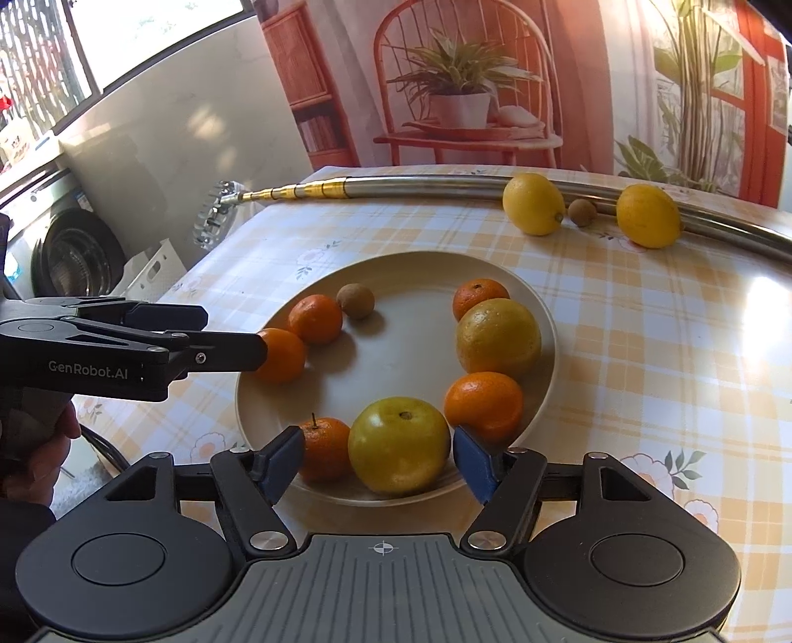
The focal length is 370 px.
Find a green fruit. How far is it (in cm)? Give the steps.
Position in the image: (400, 438)
Edges: (399, 396), (399, 495)
Size in pixels = 495 - 396 = 99 px
Physical size ≈ 4.0 cm
Distance from the camera = focal length * physical size / size in pixels = 370 * 4.0 / 99 = 14.9 cm
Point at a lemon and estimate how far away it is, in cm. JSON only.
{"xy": [534, 208], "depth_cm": 28.2}
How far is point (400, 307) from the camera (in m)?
0.276
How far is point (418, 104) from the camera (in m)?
0.730
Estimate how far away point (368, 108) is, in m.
0.801
